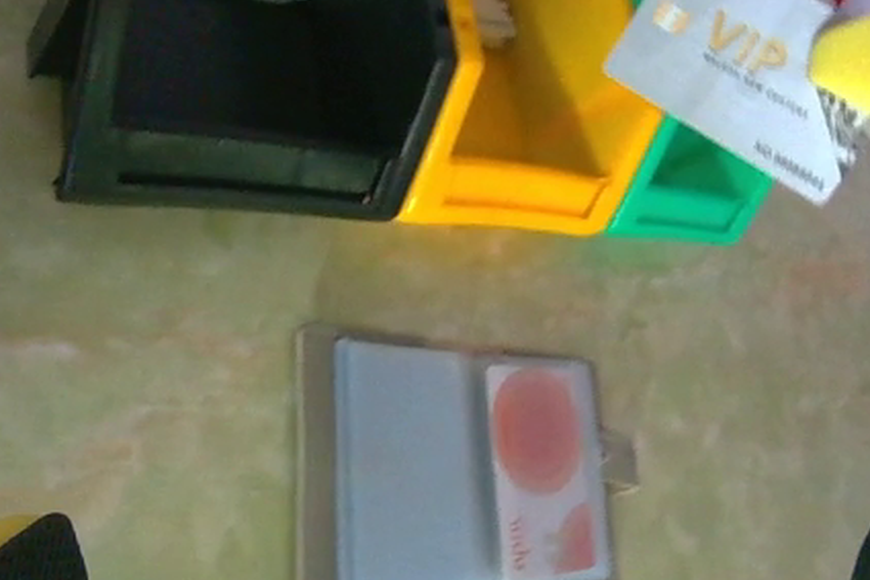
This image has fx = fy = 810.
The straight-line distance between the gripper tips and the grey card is 20.8 cm.
